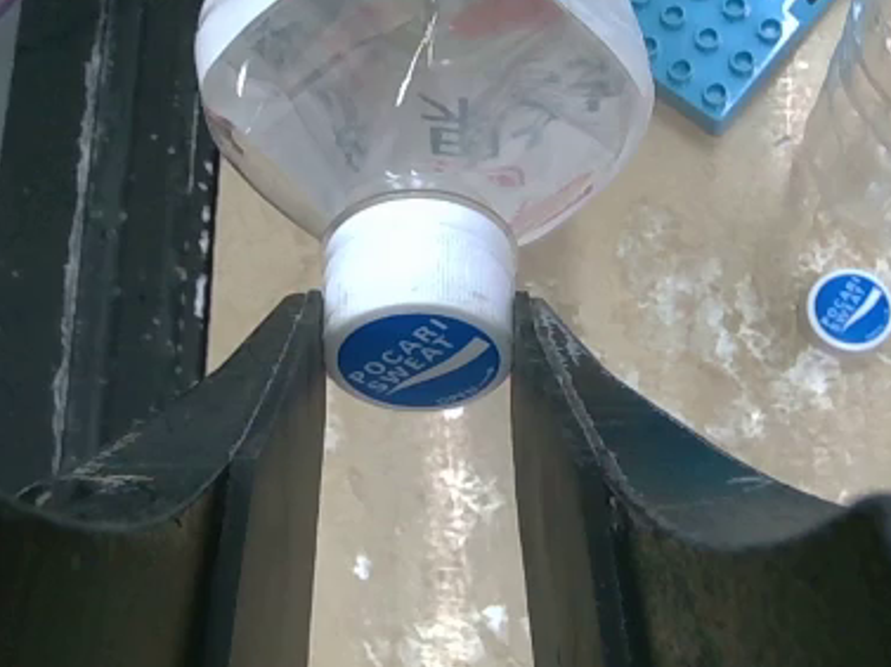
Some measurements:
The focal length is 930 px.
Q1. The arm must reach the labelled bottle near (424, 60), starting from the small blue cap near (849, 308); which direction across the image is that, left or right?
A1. left

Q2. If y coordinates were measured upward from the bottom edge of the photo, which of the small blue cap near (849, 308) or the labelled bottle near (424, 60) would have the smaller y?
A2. the small blue cap

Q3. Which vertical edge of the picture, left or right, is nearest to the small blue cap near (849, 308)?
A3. right

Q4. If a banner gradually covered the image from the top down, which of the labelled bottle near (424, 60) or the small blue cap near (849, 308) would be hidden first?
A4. the labelled bottle

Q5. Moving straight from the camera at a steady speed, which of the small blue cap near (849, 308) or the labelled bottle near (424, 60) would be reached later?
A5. the small blue cap

